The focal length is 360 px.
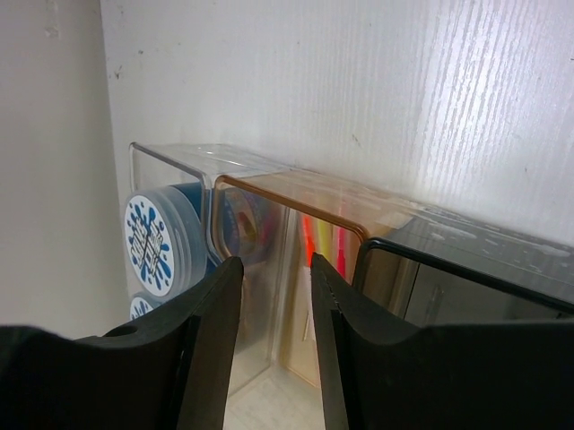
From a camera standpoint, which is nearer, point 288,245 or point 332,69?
point 332,69

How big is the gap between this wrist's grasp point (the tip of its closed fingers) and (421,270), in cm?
7.7

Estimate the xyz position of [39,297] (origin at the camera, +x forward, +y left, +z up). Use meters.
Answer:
(0.350, 0.249, -0.080)

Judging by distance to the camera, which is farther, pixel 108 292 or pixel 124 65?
pixel 108 292

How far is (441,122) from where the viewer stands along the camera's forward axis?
0.158 m

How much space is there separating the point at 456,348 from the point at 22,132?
14.91 inches

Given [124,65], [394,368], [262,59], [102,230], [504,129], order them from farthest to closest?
[102,230] → [124,65] → [262,59] → [504,129] → [394,368]

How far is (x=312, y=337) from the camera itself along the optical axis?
23.5cm

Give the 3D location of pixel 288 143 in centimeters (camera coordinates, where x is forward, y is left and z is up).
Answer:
(21.5, 0.0, 4.5)

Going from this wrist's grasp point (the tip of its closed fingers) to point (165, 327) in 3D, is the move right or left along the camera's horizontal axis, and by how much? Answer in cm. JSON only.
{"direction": "left", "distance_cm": 2.1}

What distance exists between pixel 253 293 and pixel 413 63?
16.2 centimetres

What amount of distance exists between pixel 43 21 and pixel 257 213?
0.872 ft

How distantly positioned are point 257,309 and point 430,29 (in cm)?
18.9

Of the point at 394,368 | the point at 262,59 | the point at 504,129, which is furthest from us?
the point at 262,59

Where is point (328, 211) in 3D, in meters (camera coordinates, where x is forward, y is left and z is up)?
(0.132, -0.015, 0.002)

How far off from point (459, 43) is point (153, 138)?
24.4cm

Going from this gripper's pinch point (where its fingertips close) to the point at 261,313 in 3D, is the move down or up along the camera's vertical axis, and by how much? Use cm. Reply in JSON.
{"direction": "down", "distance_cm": 4.7}

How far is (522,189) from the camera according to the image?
0.474 feet

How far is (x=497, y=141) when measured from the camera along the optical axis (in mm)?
147

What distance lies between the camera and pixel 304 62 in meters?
0.195

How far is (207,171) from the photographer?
0.547ft

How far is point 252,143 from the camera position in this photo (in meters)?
0.233

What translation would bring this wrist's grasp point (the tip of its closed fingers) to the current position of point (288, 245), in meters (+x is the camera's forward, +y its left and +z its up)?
(0.079, -0.005, 0.002)

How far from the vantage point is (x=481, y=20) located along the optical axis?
14.1 centimetres

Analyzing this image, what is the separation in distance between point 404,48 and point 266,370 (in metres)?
0.221

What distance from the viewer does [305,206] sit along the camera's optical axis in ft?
0.445

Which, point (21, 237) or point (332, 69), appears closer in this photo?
point (332, 69)
